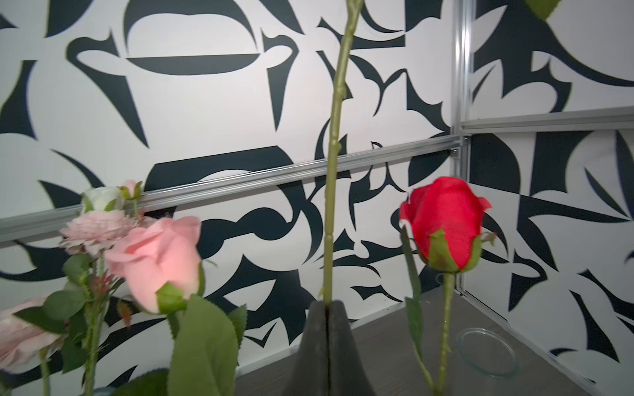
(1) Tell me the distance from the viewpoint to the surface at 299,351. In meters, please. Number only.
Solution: 0.067
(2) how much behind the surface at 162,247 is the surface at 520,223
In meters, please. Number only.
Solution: 0.394
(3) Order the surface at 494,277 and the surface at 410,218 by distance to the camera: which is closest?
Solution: surface at 410,218
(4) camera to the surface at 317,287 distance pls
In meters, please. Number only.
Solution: 0.573
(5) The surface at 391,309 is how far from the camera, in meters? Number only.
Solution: 0.650
